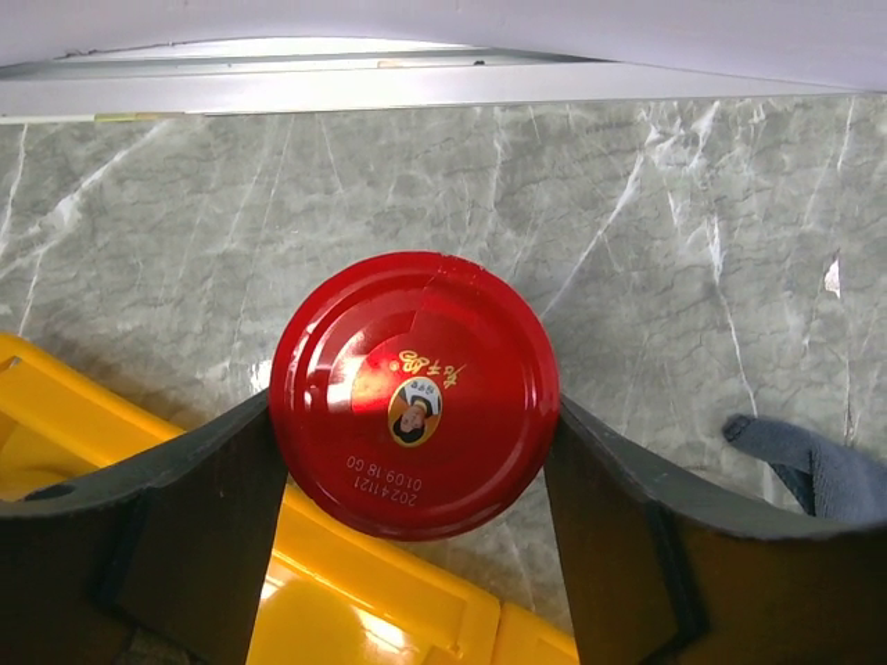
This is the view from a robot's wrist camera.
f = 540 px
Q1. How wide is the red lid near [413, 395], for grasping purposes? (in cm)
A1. Looks like 6.4 cm.

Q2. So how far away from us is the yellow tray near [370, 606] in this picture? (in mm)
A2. Roughly 208 mm.

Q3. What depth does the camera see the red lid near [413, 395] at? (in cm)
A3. About 11.9 cm.

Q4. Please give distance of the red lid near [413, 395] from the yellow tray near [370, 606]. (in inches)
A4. Approximately 5.1 in.

